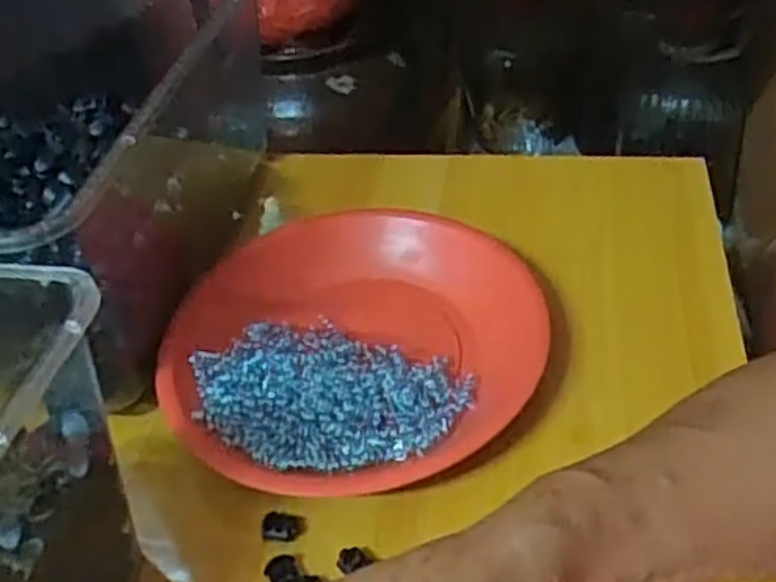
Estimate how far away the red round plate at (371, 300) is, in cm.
43.7
